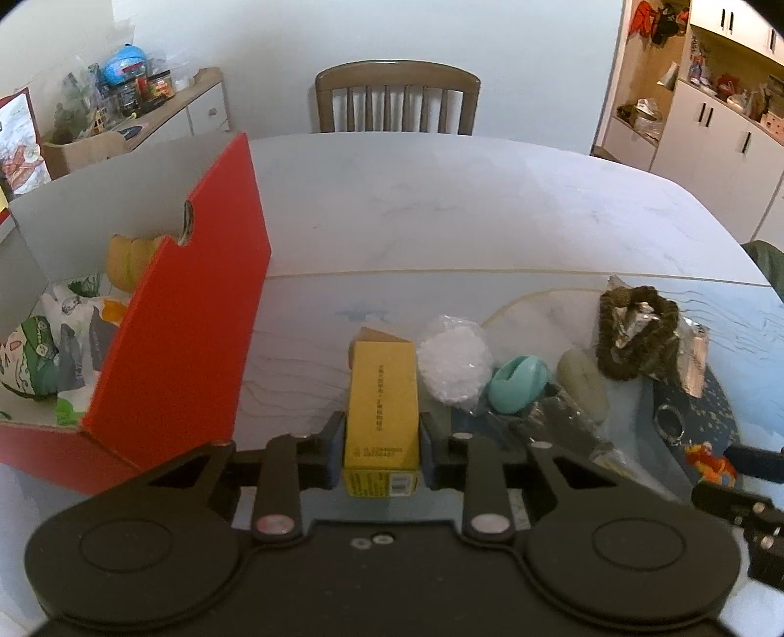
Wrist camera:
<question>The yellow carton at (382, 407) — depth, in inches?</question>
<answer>5.8</answer>
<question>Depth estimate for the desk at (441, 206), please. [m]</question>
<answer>0.328</answer>
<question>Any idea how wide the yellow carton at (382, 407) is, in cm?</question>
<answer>2.9</answer>
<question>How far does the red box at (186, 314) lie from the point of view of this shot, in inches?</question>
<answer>5.4</answer>
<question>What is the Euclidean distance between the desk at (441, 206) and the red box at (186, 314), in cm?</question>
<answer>25.9</answer>
